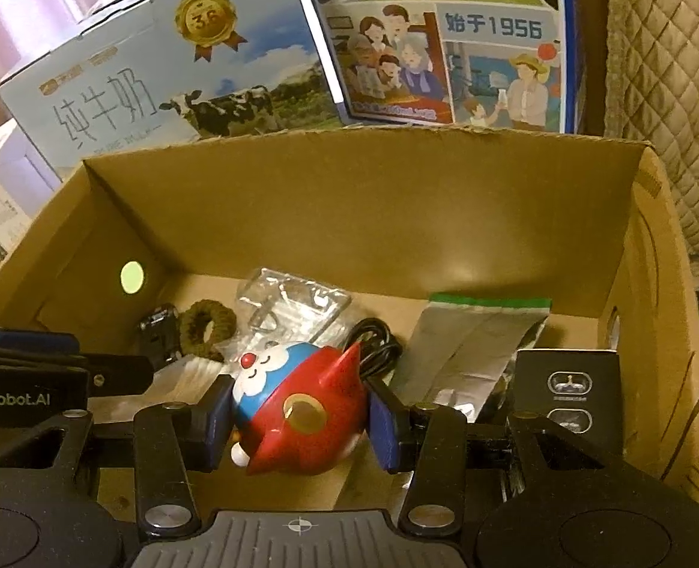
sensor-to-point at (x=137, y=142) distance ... 35.0 cm
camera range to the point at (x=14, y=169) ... 37.4 cm
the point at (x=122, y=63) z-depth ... 29.2 cm
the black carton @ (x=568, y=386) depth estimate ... 15.0 cm
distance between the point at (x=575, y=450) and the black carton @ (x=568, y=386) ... 8.3 cm
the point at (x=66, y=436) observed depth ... 7.3 cm
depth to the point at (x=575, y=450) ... 7.7 cm
